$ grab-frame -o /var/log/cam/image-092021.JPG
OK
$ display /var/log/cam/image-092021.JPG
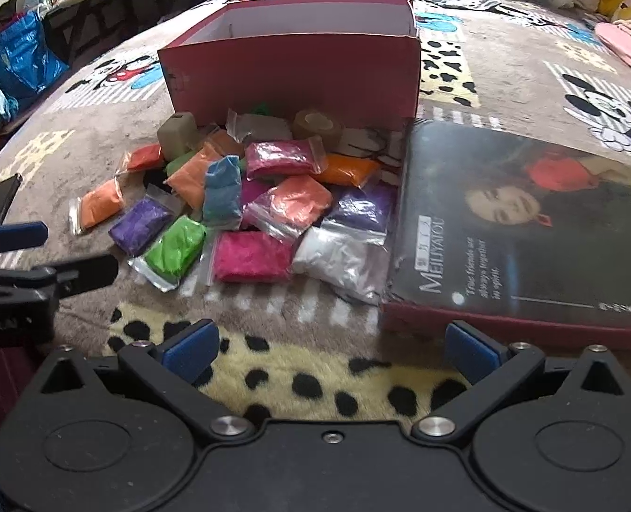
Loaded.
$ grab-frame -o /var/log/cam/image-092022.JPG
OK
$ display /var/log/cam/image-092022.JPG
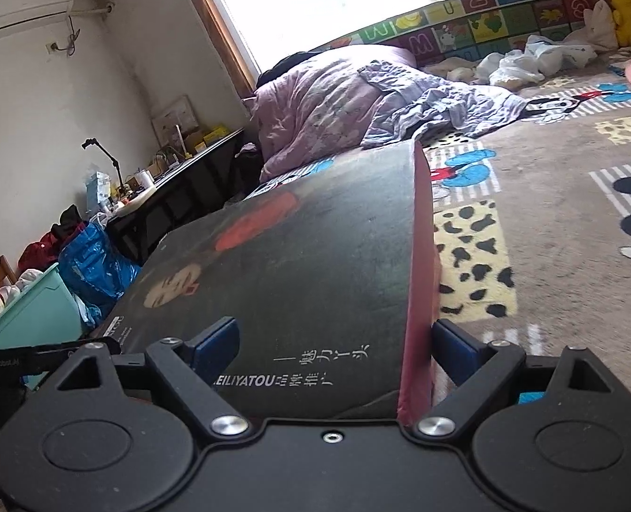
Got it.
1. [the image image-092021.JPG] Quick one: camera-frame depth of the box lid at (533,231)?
I'd estimate 21.9 centimeters.
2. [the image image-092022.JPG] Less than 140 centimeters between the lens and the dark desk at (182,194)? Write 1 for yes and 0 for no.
0
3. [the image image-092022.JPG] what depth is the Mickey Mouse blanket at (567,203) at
Around 39.7 centimeters.
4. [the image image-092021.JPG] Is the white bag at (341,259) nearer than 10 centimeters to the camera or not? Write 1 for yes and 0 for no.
0
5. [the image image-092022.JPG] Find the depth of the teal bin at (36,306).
Roughly 97.6 centimeters from the viewpoint.
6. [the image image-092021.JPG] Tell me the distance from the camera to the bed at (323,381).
It's roughly 20.9 centimeters from the lens.
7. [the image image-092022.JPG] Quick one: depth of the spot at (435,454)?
4.9 centimeters, roughly.
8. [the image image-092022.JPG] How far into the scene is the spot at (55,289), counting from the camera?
It's roughly 105.4 centimeters from the lens.
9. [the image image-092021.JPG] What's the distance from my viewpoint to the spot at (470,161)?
That's 26.6 centimeters.
